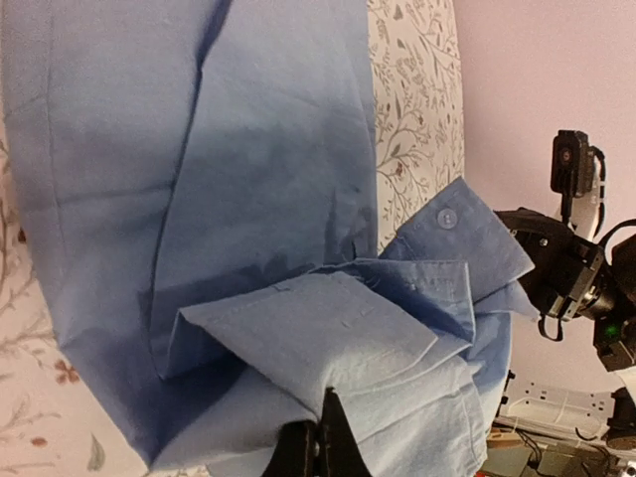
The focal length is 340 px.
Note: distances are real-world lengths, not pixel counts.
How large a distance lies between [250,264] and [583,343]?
2.441ft

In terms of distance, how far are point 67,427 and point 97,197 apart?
11.2 cm

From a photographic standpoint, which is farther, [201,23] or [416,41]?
[416,41]

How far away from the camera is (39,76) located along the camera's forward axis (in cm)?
9.4

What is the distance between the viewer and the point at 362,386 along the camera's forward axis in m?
0.10

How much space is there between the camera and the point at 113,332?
0.14 metres

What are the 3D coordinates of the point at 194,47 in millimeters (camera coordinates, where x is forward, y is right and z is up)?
(150, -62, 97)

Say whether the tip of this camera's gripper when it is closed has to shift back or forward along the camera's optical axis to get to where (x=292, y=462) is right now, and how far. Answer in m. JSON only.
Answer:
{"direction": "back", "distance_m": 0.035}

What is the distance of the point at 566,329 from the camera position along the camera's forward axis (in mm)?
567

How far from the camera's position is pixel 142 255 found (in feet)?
0.47

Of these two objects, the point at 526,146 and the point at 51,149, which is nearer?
the point at 51,149

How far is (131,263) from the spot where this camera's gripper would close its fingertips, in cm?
10.4

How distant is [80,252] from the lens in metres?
0.12

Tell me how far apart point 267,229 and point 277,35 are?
12.5 cm

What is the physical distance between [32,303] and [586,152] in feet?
1.18

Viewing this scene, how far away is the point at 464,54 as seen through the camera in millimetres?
550

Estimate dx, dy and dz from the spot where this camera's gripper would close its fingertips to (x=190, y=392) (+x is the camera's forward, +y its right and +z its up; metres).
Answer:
(0.070, -0.068, -0.035)

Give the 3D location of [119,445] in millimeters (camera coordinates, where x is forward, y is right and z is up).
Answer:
(136, -104, -113)

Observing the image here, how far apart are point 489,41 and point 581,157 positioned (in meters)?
0.45

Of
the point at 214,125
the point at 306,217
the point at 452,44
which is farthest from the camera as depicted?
the point at 452,44

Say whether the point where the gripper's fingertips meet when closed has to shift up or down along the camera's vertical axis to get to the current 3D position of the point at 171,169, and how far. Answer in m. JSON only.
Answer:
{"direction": "up", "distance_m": 0.083}

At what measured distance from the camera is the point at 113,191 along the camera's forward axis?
5.12 inches

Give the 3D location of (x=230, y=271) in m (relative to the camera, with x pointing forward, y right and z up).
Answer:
(0.183, -0.047, -0.021)

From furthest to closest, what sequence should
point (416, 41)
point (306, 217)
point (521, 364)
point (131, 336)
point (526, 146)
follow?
1. point (521, 364)
2. point (526, 146)
3. point (416, 41)
4. point (306, 217)
5. point (131, 336)

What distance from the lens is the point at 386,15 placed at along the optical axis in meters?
0.30

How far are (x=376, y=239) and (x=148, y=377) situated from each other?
0.719ft

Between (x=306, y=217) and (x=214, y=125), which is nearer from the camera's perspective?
(x=214, y=125)
